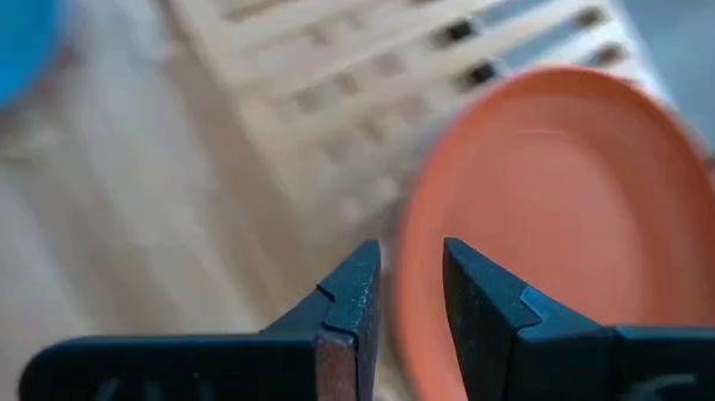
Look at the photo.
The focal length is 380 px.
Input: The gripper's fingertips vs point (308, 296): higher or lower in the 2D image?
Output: Higher.
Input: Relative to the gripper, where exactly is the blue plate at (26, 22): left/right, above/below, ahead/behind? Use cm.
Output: 27.7 cm to the left / 7.4 cm up / 21.6 cm forward.
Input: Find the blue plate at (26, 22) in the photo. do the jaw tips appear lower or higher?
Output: Lower.
